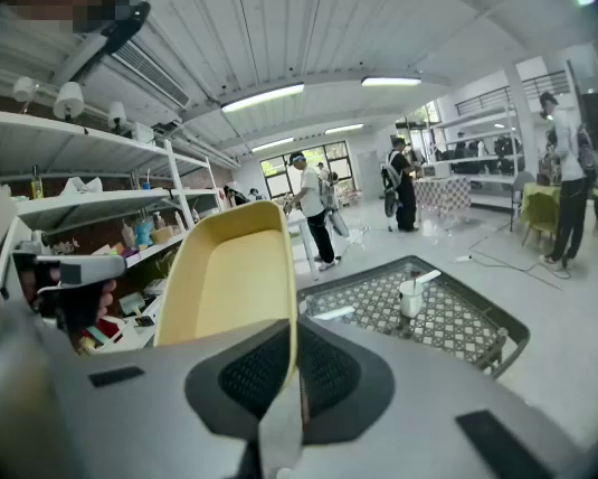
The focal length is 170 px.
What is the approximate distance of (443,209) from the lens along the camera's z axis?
2212mm

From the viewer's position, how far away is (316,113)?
3.367 metres

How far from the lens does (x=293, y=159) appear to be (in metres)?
2.163

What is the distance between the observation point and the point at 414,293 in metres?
0.446

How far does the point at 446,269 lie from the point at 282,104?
365.6 cm

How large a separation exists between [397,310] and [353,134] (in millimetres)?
5884

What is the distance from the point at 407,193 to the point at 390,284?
253.9cm

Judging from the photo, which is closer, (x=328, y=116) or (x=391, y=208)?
(x=391, y=208)

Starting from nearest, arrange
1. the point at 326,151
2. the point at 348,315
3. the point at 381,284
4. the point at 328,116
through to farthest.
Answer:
the point at 348,315 < the point at 381,284 < the point at 328,116 < the point at 326,151

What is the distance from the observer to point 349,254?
2.647 meters

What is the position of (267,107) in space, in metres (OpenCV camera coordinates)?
(-0.580, -2.480, 2.665)

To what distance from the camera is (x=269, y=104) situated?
2562 mm

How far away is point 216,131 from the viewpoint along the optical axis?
2.979 m

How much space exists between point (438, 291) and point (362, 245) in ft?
7.820

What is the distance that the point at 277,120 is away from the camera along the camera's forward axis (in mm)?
3317

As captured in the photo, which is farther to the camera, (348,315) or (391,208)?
(391,208)

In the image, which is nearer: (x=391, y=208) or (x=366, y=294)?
(x=366, y=294)

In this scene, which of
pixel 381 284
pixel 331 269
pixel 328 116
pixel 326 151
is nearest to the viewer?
pixel 381 284

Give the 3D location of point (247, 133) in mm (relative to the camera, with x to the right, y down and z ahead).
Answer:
(-1249, -2583, 3609)

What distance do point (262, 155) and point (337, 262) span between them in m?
4.154

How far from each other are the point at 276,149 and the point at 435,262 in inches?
195.11

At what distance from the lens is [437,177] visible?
8.185 ft

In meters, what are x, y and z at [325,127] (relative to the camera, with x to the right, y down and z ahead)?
(0.755, -3.087, 4.104)
